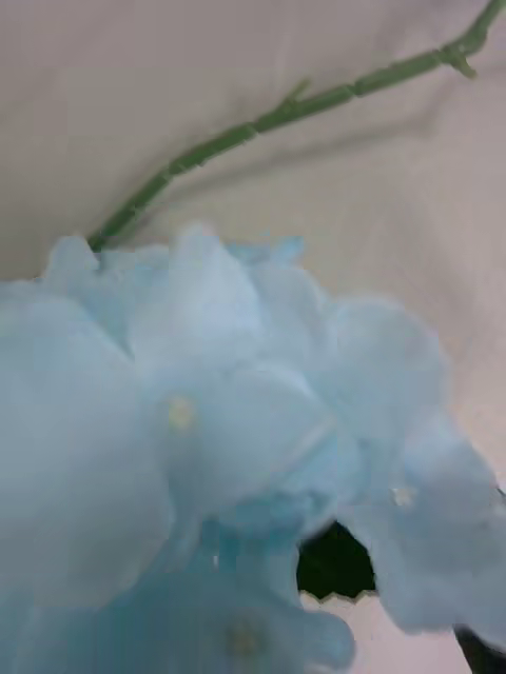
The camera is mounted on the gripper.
distance camera to pixel x=116, y=197 ... 153mm
pixel x=24, y=61 distance from viewpoint ... 147mm
spatial distance pixel x=116, y=197 to pixel x=377, y=146 ... 100mm
depth of pixel x=426, y=169 ... 157mm
